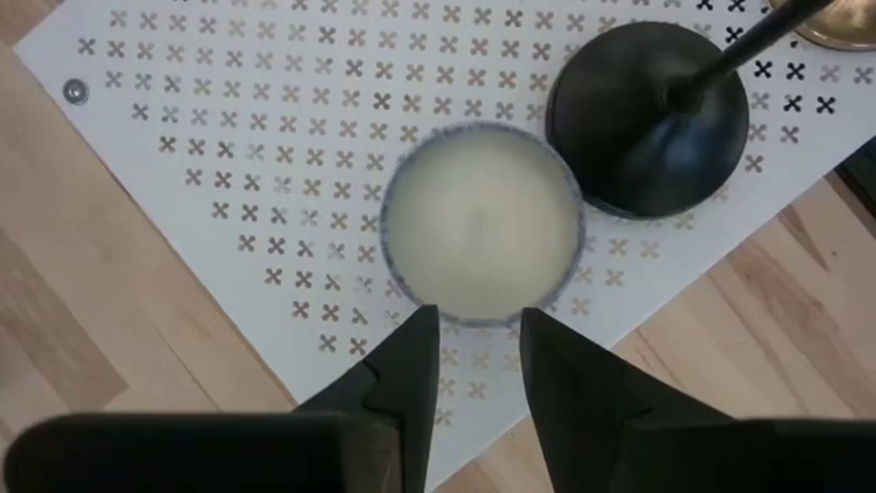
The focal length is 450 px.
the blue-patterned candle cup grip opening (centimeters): 6.0
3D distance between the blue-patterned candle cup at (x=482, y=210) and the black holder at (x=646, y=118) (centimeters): 5.9
